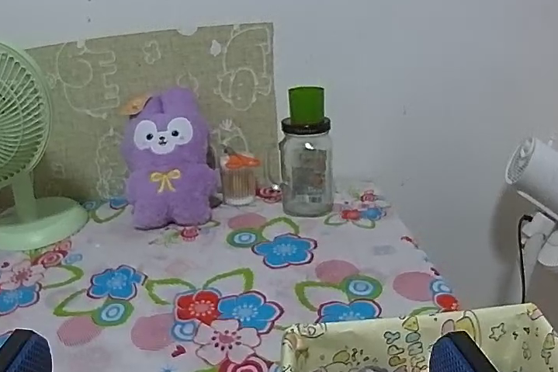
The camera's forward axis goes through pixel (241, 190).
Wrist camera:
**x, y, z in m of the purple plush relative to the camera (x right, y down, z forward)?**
(-0.098, -0.027, 0.693)

